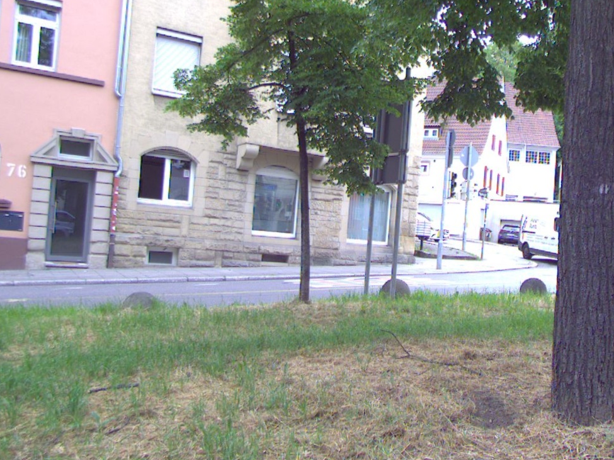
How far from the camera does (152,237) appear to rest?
1756 cm

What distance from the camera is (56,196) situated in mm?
16902

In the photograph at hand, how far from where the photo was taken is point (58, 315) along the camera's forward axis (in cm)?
727

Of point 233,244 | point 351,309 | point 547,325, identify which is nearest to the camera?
point 547,325

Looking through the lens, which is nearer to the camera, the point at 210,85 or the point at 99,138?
the point at 210,85

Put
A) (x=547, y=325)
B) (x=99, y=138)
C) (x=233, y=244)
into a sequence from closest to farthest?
(x=547, y=325) < (x=99, y=138) < (x=233, y=244)

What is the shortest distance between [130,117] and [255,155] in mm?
3720

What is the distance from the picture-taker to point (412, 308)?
8.09 m

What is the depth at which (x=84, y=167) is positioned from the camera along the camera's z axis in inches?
675

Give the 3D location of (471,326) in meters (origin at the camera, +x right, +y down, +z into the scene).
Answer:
(1.75, 0.98, 6.46)

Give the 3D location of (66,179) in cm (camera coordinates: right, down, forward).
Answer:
(-637, -130, 1699)

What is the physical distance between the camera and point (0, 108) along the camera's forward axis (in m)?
16.0

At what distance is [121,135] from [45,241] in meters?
3.35

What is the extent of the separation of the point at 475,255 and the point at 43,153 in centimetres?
1645

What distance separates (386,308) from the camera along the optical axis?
7.97 meters

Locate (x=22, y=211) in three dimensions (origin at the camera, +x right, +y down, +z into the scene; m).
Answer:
(-7.20, -0.44, 16.33)

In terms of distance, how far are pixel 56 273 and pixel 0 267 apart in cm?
204

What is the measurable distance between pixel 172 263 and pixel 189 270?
183cm

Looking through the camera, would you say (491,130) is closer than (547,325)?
No

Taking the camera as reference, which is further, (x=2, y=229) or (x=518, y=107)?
(x=2, y=229)

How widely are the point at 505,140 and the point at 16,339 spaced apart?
204ft

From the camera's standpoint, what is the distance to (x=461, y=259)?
2175 centimetres

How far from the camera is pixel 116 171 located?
1720 centimetres
